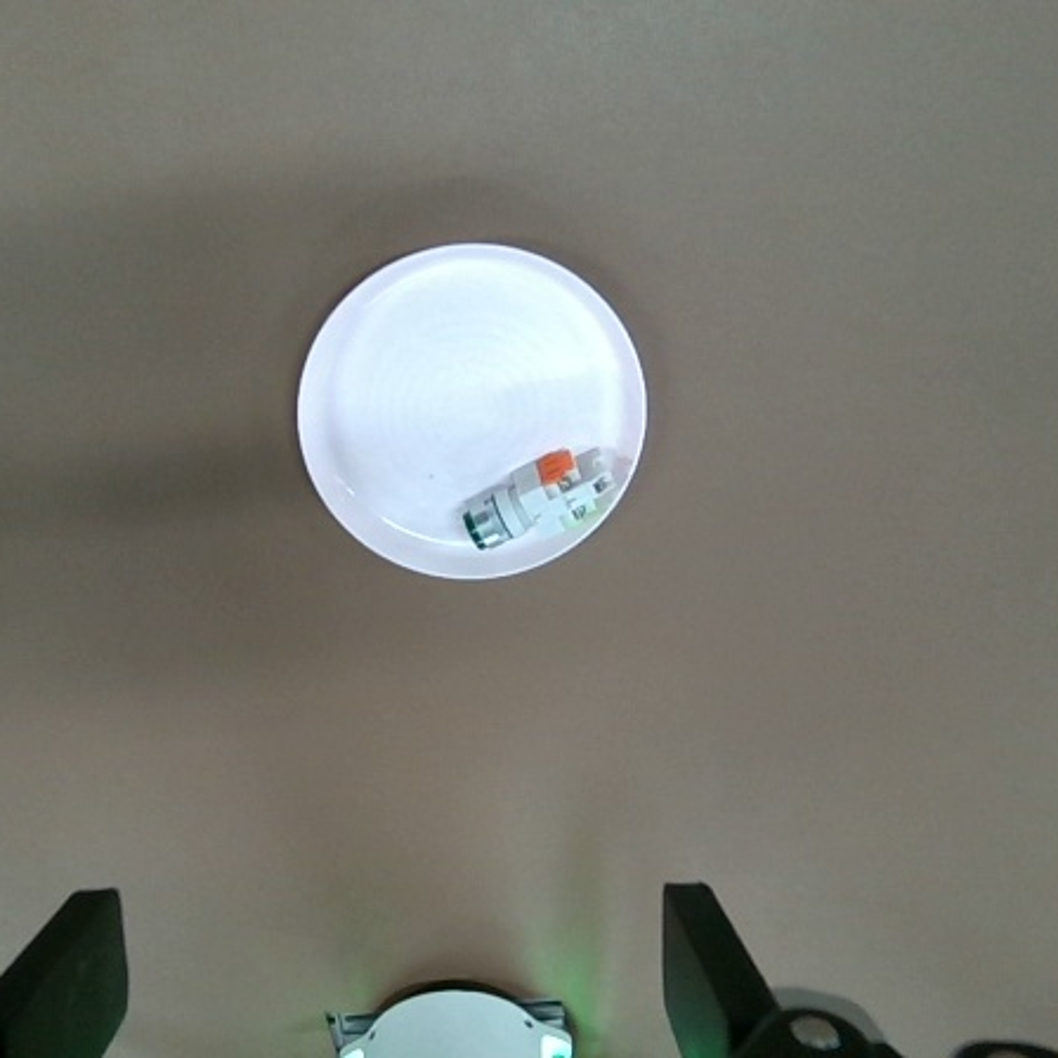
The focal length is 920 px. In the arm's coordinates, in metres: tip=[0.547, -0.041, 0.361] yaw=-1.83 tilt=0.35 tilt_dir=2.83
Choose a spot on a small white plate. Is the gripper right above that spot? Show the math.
Small white plate: at (473, 360)
Where the gripper would land: (438, 373)
Error right in the picture ≈ 0.019 m
Error up in the picture ≈ 0.007 m
Picture right, in the arm's axes = (cos(yaw), sin(yaw)) = (cos(-1.83), sin(-1.83)) = (-0.256, -0.967)
Picture up, in the arm's axes = (-sin(yaw), cos(yaw)) = (0.967, -0.256)
Move = error right × picture right + error up × picture up = 0.019 × (-0.256, -0.967) + 0.007 × (0.967, -0.256) = (0.002, -0.020) m
New position = tip + move = (0.547, -0.041) + (0.002, -0.020) = (0.549, -0.061) m
Length of the move = √(0.002² + (-0.020)²) = 0.02010 m
Lined up (within 0.02 m)? 0.02010 ≥ 0.02, so no
